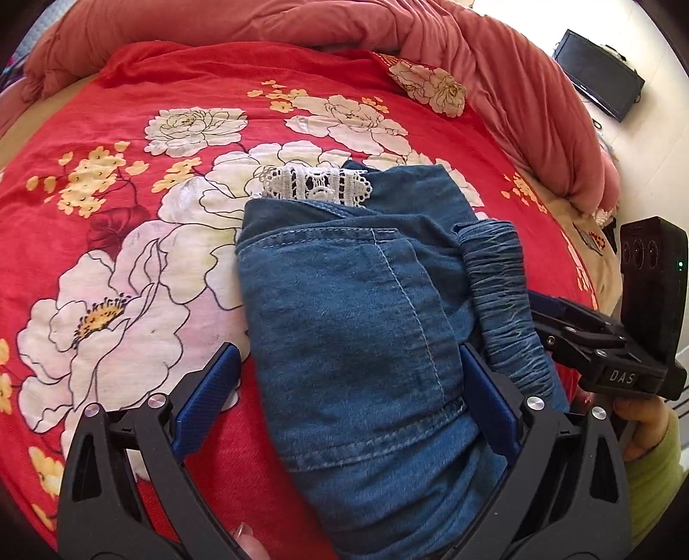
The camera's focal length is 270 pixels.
- the pants at (357,327) observed depth (m): 0.09
- distance the pants at (357,327) to the point at (357,435) (m): 0.04
- the point at (145,171) observed depth (m): 0.16
- camera-to-point at (193,111) distance (m): 0.22
